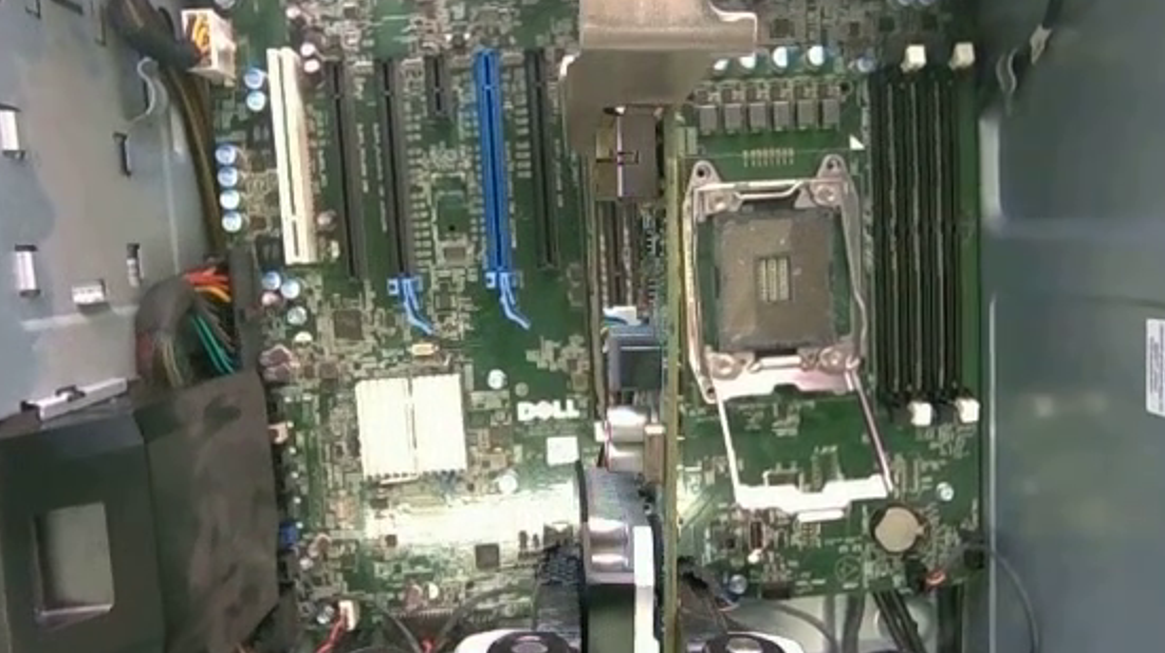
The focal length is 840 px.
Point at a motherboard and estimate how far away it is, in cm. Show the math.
Position in the image: (453, 356)
Endpoints: (261, 284), (975, 224)
Size in the image = sqrt((975 - 261)**2 + (284 - 224)**2) = 717 px
True size ~ 30.4 cm
Depth = focal length * true size / size in the image = 840 * 30.4 / 717 = 35.6 cm
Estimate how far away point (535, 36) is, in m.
0.345
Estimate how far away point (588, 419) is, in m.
0.360
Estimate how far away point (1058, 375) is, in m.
0.310
